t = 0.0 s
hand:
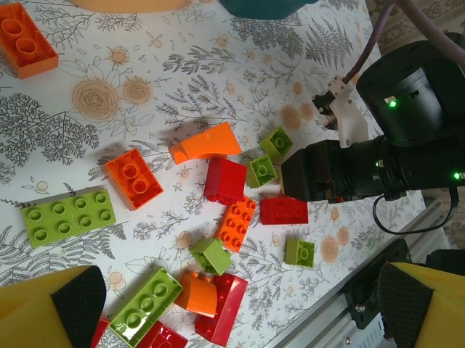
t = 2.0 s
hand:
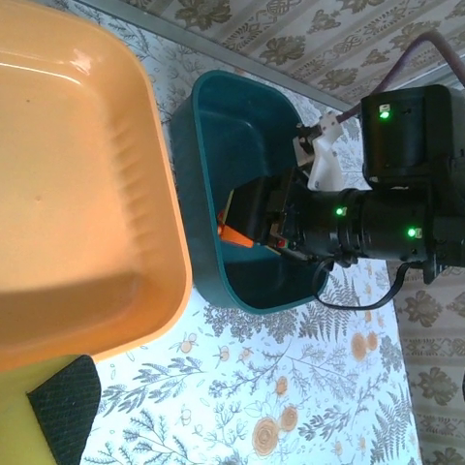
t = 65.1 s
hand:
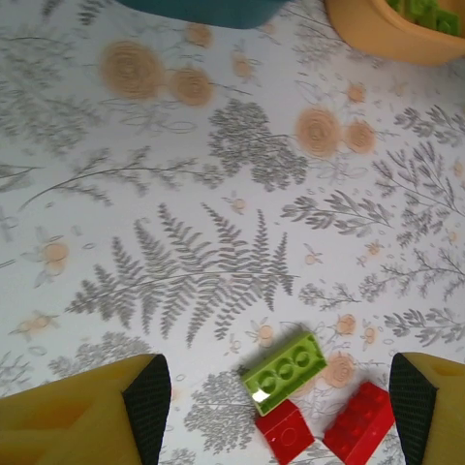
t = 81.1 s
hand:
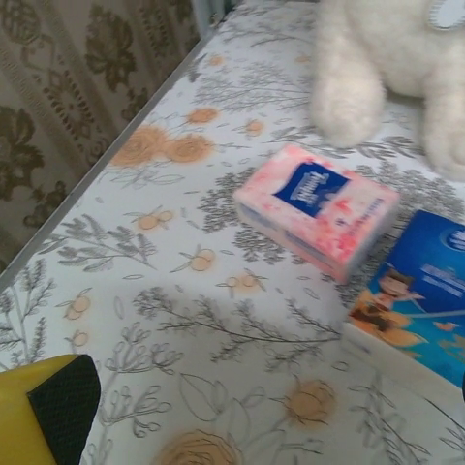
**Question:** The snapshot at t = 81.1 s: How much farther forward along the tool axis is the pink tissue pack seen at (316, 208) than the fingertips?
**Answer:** Around 107 mm to go.

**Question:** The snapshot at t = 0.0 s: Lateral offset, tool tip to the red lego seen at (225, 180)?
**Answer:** 12 mm to the left, roughly.

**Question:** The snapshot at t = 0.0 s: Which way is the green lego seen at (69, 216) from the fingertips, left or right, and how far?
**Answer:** Should be 137 mm to the left.

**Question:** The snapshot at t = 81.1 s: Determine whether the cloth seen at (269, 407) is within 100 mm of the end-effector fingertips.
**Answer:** yes

